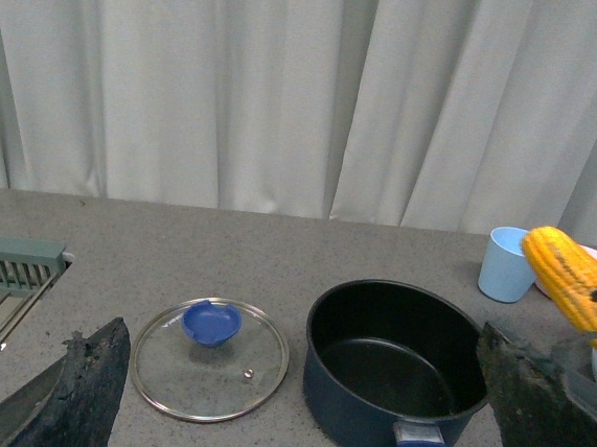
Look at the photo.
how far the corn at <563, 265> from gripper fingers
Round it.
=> The gap is 0.35 metres.
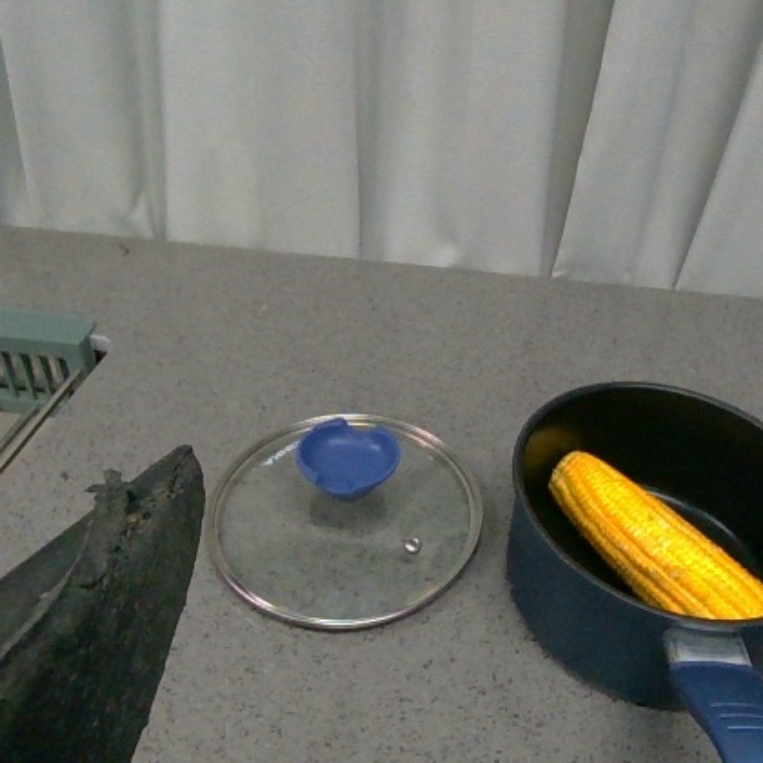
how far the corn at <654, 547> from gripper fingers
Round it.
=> The gap is 0.30 metres.
